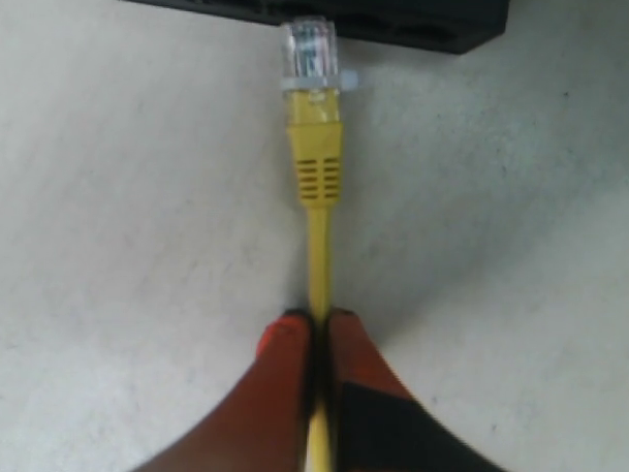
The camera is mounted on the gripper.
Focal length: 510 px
> Let me know the depth of the point at [73, 382].
12.1 cm
> camera to the point at [56, 300] distance pls
11.9 cm
> Does the point at [72, 368] fall at a range of less than 5 cm from the camera?
No
> How far is the point at [65, 41] from where the picture was taken?
11.2 cm
